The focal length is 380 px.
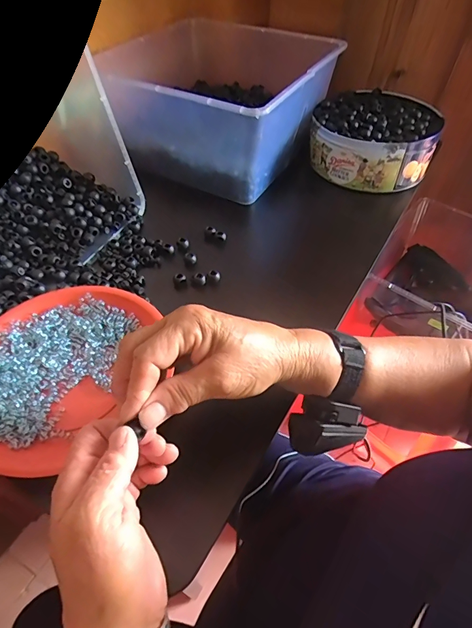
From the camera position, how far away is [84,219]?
486 millimetres

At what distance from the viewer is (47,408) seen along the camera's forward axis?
13.50 inches

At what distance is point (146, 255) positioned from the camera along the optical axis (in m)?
0.477

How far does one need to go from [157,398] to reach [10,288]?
0.907ft

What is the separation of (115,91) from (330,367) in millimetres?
463

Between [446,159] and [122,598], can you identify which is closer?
[122,598]

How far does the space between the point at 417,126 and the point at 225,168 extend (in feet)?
0.986

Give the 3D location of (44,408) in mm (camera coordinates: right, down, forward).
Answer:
(-173, 85, 343)

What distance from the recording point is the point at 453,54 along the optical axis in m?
0.687

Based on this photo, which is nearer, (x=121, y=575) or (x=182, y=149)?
(x=121, y=575)

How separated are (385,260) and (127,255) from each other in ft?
2.296

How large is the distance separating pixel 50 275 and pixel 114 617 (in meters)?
0.360

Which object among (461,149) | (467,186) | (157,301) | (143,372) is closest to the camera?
(143,372)

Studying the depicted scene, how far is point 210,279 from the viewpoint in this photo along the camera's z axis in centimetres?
45.2

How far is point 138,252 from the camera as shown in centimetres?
47.8

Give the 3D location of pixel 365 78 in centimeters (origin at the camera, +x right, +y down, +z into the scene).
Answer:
(25.2, -46.2, 74.3)

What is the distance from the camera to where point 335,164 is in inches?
22.40

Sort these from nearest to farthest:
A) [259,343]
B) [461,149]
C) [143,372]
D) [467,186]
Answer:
[143,372] → [259,343] → [461,149] → [467,186]

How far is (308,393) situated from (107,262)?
296mm

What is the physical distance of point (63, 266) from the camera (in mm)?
448

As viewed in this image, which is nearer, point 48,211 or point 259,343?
point 259,343

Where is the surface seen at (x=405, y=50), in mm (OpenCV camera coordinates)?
(310, -481, 693)

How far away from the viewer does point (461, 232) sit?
889 mm
